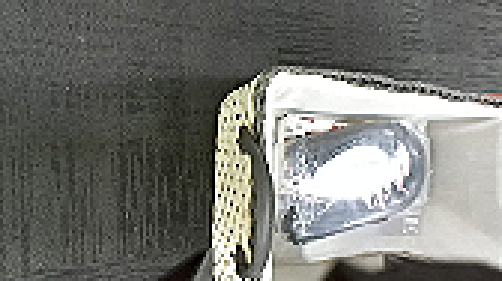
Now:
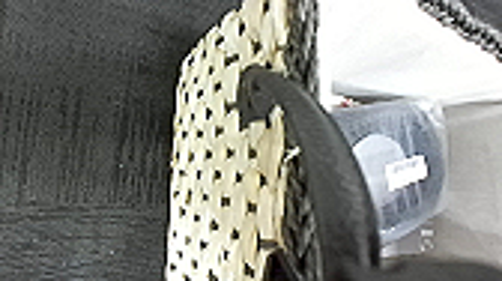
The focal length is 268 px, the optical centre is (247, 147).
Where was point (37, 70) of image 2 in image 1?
[22, 121]
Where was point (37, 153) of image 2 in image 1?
[37, 216]
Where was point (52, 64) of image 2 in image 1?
[37, 110]
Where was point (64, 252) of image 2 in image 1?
out of view
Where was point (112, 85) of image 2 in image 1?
[108, 121]
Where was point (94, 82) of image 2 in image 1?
[87, 122]
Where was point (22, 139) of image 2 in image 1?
[18, 202]
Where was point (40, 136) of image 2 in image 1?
[37, 195]
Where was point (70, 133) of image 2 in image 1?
[69, 186]
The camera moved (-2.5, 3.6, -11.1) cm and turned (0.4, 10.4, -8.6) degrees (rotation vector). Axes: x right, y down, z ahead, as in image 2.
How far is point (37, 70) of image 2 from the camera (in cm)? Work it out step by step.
Same point in image 1: (22, 121)
Lens distortion: small
Corrected for the turn = (22, 121) rotated by (-0.4, -10.4, 8.6) degrees = (-68, 74)
Shift in x = -68 - 37 = -105 px
Pixels from centre = -68 - 247 = -315 px
Depth = (focal length * move right - pixels from centre * move ahead) / shift = (268 * (-2.5) - (-315) * (-11.1)) / (-105) = (-670 - 3496.5) / (-105) = -4166.5 / (-105) = 39.7 cm
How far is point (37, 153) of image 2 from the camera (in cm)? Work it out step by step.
Same point in image 1: (37, 216)
Lens distortion: small
Corrected for the turn = (37, 216) rotated by (-0.4, -10.4, 8.6) degrees = (-67, 189)
Shift in x = -67 - 37 = -104 px
Pixels from centre = -67 - 247 = -314 px
Depth = (focal length * move right - pixels from centre * move ahead) / shift = (268 * (-2.5) - (-314) * (-11.1)) / (-104) = (-670 - 3485.4) / (-104) = -4155.4 / (-104) = 40.0 cm
